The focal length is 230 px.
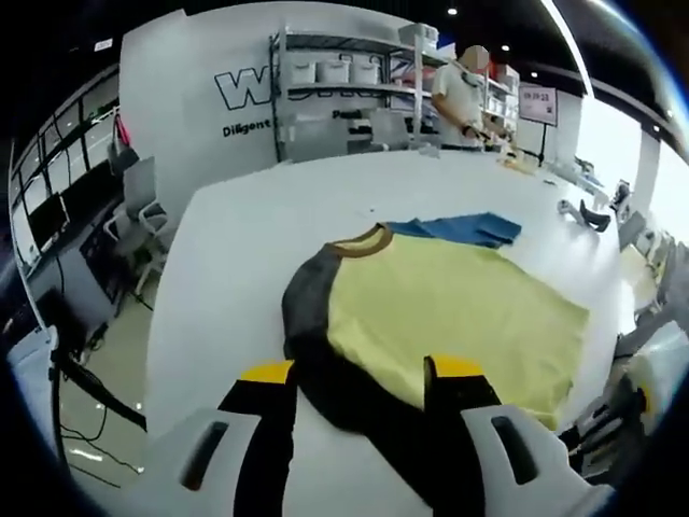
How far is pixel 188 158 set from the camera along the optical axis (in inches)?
69.12

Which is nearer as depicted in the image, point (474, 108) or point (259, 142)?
point (474, 108)

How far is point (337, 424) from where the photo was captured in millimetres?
170

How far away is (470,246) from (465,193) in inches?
12.93

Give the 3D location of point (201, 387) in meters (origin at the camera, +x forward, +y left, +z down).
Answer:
(0.187, 0.167, 0.145)

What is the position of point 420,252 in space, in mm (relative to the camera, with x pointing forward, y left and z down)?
(375, -120, -10)

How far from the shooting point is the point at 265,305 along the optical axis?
291mm

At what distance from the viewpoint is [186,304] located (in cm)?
28.6

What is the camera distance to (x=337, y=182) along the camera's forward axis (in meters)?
0.682

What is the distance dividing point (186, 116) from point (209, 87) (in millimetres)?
379

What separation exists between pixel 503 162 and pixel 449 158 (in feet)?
1.810

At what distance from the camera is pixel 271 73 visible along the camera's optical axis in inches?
68.94

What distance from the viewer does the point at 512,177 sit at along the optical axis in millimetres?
883

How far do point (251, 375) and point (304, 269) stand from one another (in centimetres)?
25.1

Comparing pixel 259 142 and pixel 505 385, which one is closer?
pixel 505 385

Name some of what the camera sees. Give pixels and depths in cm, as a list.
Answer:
- blue template (463, 227): 44.2 cm
- standing person (463, 92): 113.5 cm
- dark grey sleeve (307, 312): 25.7 cm
- brown collar (362, 239): 41.0 cm
- yellow shirt (452, 307): 27.6 cm
- white table (237, 237): 43.6 cm

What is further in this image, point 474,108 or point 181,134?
point 181,134

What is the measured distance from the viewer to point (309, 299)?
0.910 ft
